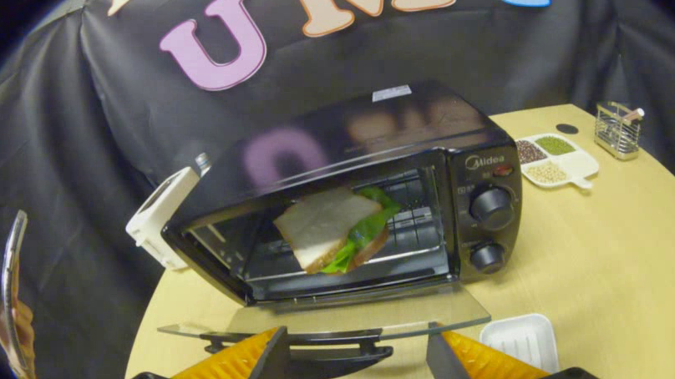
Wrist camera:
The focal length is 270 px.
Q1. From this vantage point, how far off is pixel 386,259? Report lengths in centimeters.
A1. 27.8 centimeters.

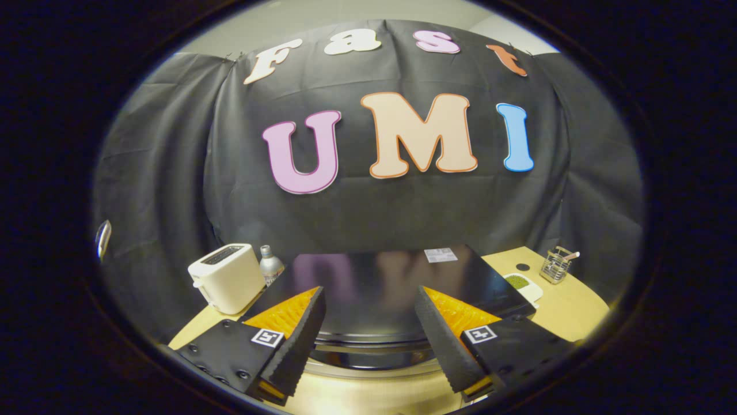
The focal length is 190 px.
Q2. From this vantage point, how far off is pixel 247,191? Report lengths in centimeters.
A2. 61.3 centimeters.

